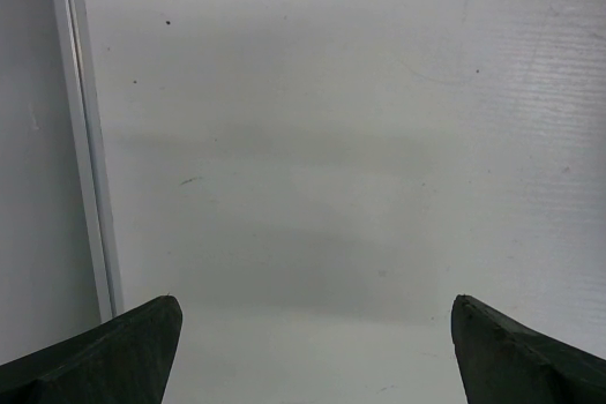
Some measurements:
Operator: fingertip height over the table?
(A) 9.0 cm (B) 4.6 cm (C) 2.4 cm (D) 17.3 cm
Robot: (A) 9.0 cm
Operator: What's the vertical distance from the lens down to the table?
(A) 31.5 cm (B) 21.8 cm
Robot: (B) 21.8 cm
